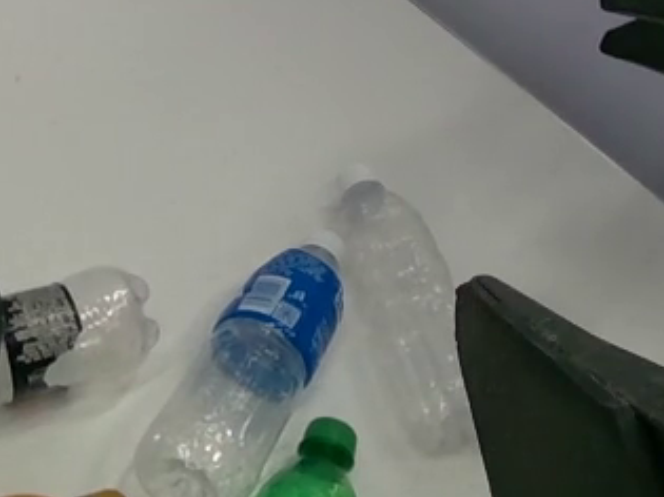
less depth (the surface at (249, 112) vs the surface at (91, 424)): the surface at (91, 424)
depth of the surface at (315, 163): 25.8 inches
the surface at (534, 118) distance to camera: 32.2 inches
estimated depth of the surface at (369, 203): 23.8 inches
